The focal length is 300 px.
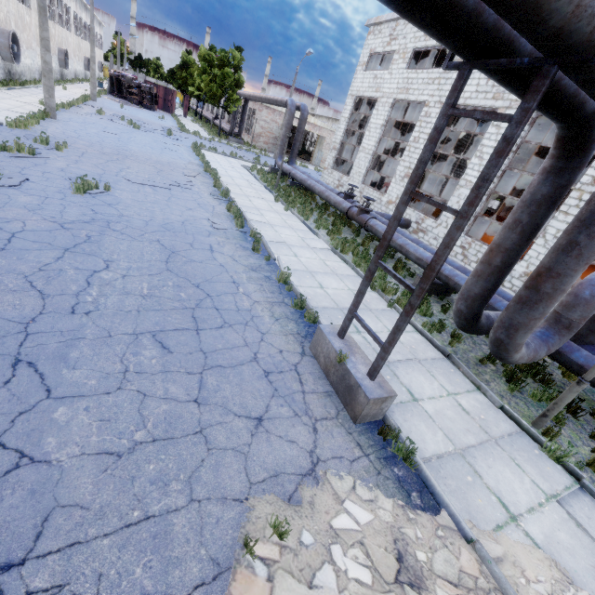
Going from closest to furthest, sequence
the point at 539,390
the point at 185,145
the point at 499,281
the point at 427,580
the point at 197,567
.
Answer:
the point at 197,567, the point at 427,580, the point at 499,281, the point at 539,390, the point at 185,145

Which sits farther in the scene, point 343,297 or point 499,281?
point 343,297

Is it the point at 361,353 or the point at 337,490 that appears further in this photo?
the point at 361,353

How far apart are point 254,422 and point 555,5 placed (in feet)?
16.6

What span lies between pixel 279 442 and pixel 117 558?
6.41 ft

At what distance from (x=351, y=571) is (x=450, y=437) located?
2969 millimetres

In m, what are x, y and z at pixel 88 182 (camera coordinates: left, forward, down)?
(6.62, 9.44, -3.64)

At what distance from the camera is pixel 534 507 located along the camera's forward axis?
4332mm

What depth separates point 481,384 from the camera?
6.47 m

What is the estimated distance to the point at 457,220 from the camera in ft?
11.6

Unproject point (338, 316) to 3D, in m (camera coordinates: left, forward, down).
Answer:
(-1.03, 7.39, 0.47)

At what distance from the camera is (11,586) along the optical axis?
7.45ft

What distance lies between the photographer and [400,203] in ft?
14.2

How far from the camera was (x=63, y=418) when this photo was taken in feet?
11.2

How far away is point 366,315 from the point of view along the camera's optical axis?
7.90 meters

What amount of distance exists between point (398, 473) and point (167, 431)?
10.3 feet

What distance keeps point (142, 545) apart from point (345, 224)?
14.9 meters

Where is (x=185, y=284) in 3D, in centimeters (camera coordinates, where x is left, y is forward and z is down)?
(245, 652, -27)

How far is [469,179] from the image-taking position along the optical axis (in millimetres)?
13805

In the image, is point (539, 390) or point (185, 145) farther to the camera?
point (185, 145)

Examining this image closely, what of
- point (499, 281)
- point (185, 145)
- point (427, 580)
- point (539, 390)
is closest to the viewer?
point (427, 580)

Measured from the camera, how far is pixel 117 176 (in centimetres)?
1155

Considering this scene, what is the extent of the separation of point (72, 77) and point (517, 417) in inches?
2332
